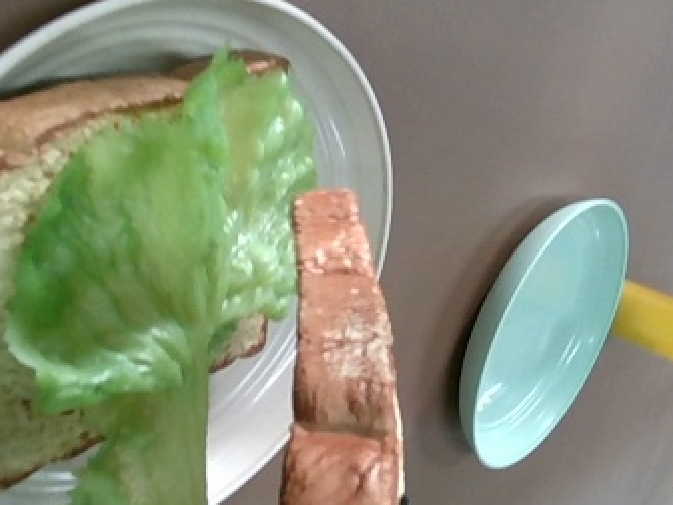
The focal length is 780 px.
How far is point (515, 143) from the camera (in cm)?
44.5
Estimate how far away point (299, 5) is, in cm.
28.1
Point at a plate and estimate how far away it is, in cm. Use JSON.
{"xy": [543, 321], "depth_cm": 55.9}
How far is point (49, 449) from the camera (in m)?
0.220
